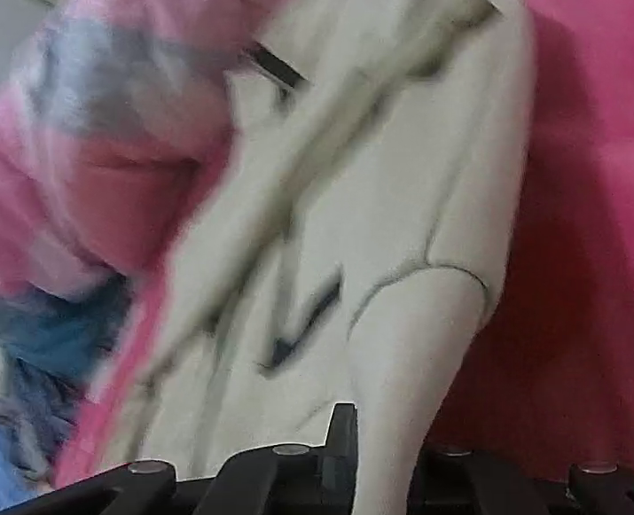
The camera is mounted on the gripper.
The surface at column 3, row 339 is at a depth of 35.6 inches.
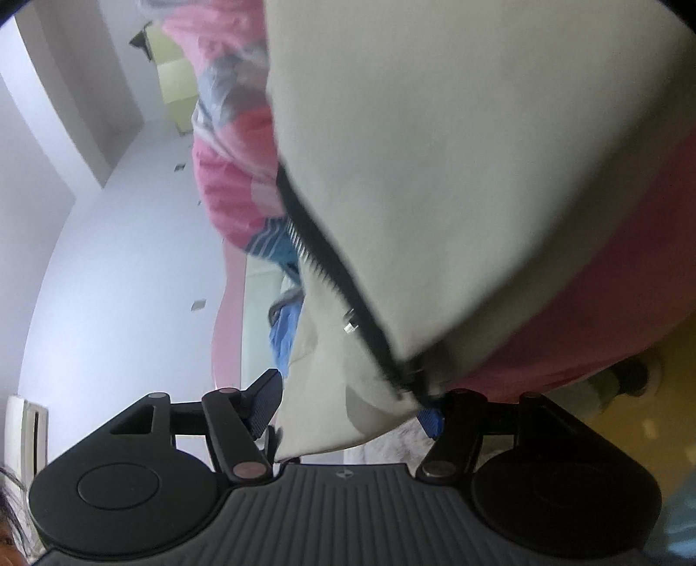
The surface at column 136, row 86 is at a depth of 76.8 inches.
